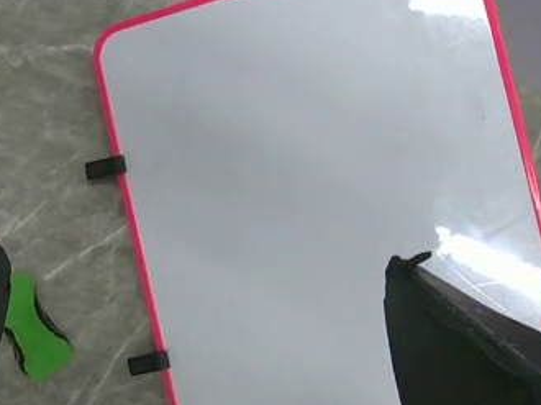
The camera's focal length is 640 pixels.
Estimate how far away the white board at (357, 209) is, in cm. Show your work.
Actual size ≈ 27.8 cm
Opposite edges: (138, 262), (532, 168)
Size in the image = √((532 - 138)² + (262 - 168)²) = 405 px
Depth = focal length · actual size / size in the image = 640 · 27.8 / 405 = 43.9 cm
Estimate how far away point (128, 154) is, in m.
0.479
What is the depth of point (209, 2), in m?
0.460
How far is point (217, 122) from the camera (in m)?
0.461
